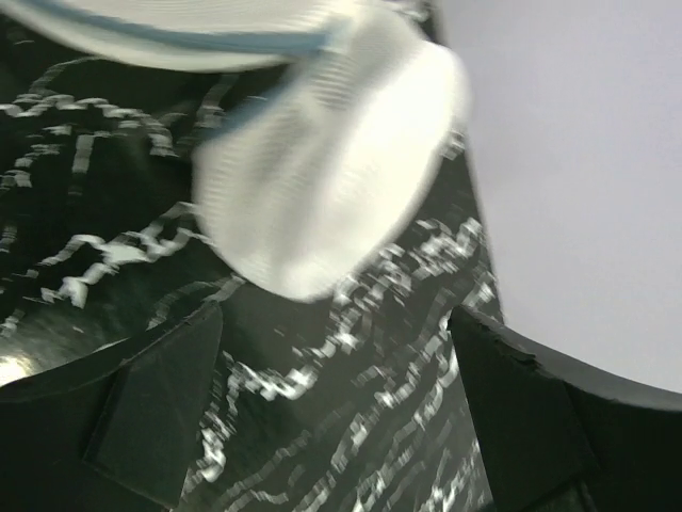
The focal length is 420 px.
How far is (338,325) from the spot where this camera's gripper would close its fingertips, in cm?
16.9

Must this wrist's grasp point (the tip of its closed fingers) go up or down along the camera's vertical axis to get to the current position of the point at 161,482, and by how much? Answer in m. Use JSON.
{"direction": "down", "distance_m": 0.035}

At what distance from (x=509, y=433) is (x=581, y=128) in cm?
31.3

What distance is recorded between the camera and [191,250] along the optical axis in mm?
233

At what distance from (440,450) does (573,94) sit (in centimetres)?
35.5

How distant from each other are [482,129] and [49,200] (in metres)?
0.343

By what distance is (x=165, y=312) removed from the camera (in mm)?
225

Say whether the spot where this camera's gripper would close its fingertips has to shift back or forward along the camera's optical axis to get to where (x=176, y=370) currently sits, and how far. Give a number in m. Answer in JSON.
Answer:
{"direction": "back", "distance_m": 0.042}

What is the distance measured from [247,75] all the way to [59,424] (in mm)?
228

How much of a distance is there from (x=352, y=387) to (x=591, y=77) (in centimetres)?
29.8

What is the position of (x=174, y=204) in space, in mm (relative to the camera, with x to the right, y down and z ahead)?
(-91, -30, 224)

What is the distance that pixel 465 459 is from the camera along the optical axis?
47.0 centimetres

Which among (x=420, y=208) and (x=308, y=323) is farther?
(x=420, y=208)

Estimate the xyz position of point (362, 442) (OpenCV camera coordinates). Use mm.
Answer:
(17, 153, 348)

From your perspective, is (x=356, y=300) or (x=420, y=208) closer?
(x=356, y=300)

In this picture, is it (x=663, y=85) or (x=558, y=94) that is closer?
(x=663, y=85)

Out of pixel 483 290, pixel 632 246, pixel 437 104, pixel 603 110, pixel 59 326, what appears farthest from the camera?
pixel 483 290

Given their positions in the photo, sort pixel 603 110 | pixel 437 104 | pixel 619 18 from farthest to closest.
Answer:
1. pixel 603 110
2. pixel 619 18
3. pixel 437 104

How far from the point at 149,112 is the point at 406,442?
34.5 cm

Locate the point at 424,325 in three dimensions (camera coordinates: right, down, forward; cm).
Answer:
(7.8, 6.2, 39.2)

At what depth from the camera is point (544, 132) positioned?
1.150ft

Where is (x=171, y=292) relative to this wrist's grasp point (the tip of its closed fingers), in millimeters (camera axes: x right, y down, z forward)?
(-92, -1, 78)

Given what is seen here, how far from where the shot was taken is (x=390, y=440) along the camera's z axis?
0.374 meters

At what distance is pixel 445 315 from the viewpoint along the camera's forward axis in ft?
1.363

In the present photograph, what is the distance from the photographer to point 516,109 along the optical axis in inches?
13.96

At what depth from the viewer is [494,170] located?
402 millimetres

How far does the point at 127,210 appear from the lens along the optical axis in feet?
0.683
